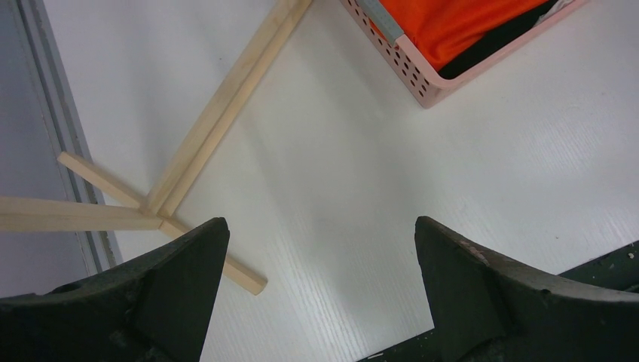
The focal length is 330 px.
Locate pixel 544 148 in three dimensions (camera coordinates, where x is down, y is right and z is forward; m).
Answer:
(-0.037, 0.237, 0.347)

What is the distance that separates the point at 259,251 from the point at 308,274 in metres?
0.058

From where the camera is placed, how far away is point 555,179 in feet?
1.122

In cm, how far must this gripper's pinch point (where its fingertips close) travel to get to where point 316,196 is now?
20.5

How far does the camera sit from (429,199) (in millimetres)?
347

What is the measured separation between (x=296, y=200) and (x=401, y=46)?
0.606 ft

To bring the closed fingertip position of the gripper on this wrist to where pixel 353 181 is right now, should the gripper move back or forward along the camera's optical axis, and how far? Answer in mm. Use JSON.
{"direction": "forward", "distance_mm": 205}

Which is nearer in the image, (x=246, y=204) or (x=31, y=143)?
(x=246, y=204)

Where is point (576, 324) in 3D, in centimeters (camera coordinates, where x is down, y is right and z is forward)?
(2.4, 4.2, 5.4)

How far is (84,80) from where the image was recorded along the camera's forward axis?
0.394m

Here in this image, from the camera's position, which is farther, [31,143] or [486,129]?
[31,143]

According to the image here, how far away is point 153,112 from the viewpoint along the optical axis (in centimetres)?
38.1

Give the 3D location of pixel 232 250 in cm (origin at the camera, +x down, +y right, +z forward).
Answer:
(7.4, -10.0, 35.2)

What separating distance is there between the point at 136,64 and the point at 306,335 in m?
0.372

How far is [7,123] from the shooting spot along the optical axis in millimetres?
377

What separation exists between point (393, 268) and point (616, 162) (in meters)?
0.261

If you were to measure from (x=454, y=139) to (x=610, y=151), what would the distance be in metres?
0.163

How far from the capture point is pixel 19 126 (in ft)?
1.266

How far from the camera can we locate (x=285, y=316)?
340 mm

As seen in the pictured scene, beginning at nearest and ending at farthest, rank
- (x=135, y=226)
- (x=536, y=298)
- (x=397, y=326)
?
(x=536, y=298) → (x=135, y=226) → (x=397, y=326)

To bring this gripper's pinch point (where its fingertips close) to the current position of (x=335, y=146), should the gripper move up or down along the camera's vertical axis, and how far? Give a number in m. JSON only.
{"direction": "up", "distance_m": 0.058}

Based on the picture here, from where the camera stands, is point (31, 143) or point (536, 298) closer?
point (536, 298)

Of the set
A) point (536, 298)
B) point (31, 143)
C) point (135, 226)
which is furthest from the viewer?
point (31, 143)

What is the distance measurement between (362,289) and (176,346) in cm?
26.3

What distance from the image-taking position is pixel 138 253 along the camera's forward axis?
36.1 centimetres

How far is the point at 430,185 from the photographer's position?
0.349 m

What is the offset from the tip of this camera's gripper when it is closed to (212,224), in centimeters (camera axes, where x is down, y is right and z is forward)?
(-0.2, -4.3, -1.7)
